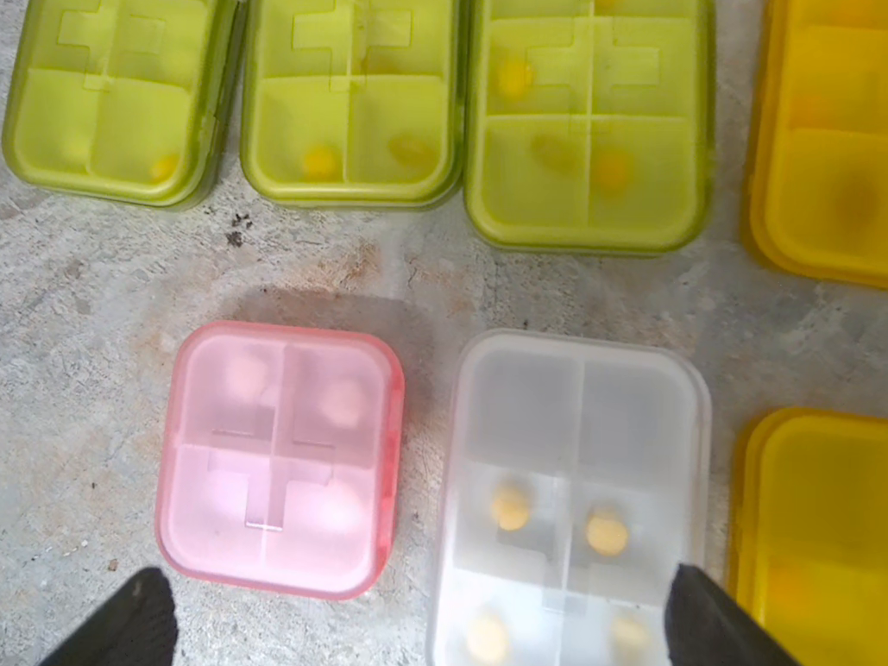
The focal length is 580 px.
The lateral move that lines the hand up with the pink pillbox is 1.5 in left.
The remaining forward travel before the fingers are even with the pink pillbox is 2.5 in.
